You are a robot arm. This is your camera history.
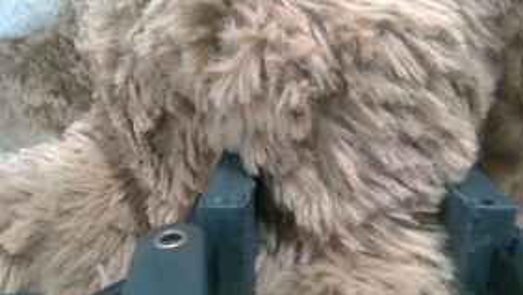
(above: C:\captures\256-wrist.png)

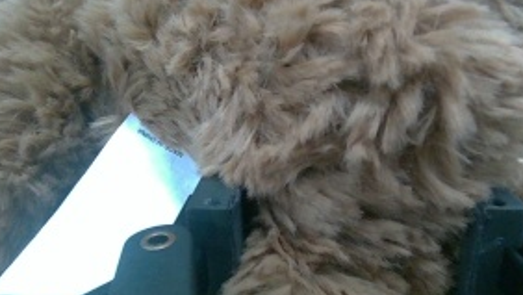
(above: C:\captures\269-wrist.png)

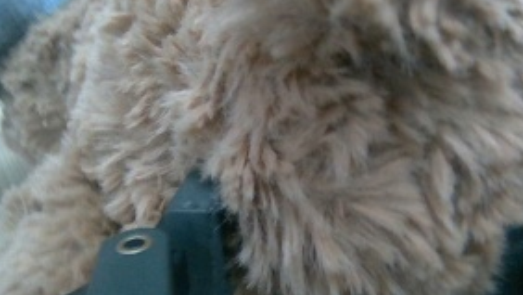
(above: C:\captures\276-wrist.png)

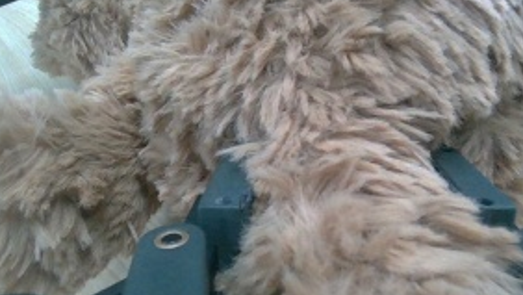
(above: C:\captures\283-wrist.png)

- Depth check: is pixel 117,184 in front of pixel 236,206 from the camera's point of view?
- Nope.
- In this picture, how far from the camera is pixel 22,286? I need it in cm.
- Roughly 9.8 centimeters.
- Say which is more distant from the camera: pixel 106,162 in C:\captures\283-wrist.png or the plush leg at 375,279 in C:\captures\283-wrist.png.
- Pixel 106,162 in C:\captures\283-wrist.png.
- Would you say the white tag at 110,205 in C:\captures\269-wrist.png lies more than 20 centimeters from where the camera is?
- Nope.
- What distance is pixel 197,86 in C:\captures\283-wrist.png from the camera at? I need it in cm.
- Roughly 8.8 centimeters.
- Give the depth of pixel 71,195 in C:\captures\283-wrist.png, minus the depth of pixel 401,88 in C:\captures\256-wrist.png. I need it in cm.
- 2.8 centimeters.
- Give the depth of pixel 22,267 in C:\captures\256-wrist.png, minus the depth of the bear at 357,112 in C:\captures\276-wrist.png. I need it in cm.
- 3.1 centimeters.
